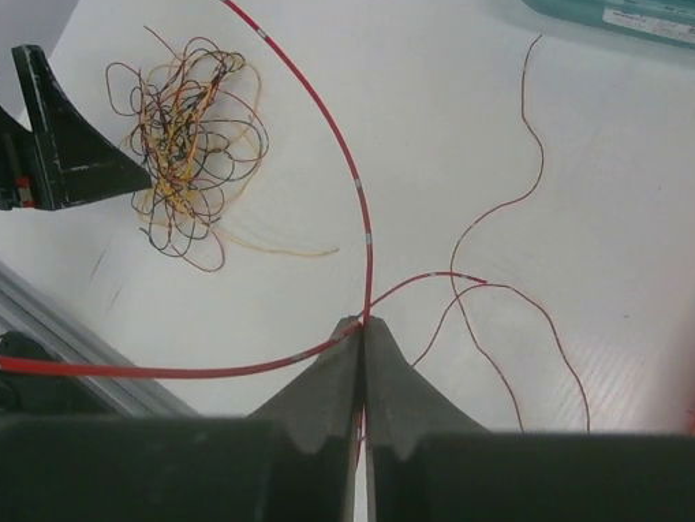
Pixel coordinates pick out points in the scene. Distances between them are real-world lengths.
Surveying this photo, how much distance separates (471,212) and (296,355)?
0.641 feet

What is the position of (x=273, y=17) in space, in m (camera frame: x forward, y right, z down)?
(0.544, -0.074, -0.246)

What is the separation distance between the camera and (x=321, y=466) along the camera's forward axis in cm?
4.2

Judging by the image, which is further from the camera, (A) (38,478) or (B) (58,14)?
(B) (58,14)

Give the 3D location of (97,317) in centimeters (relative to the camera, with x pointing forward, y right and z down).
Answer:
(55.7, -25.9, 5.9)

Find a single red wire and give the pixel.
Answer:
(365, 212)

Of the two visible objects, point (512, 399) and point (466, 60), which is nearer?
point (512, 399)

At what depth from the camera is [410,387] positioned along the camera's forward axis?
9.3cm

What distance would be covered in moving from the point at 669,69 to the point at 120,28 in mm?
558

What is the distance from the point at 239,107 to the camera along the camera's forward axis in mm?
539

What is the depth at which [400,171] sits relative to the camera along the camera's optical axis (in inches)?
18.56

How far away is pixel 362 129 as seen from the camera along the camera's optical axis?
0.49 metres

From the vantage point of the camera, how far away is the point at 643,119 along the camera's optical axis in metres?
0.41

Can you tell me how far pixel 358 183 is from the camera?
0.48 m

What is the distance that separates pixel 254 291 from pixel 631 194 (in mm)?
331

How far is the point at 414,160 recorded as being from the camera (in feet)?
1.54

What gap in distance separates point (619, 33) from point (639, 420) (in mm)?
304

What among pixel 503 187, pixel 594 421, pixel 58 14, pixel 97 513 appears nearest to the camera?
pixel 97 513
